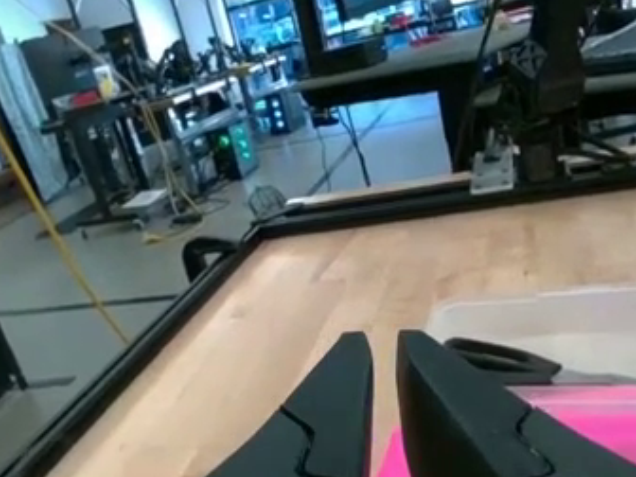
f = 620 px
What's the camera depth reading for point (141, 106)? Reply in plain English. The camera is 433.0 centimetres from point (141, 106).
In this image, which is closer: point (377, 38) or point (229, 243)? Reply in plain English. Point (229, 243) is in front.
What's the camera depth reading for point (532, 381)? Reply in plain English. Approximately 37.8 centimetres.
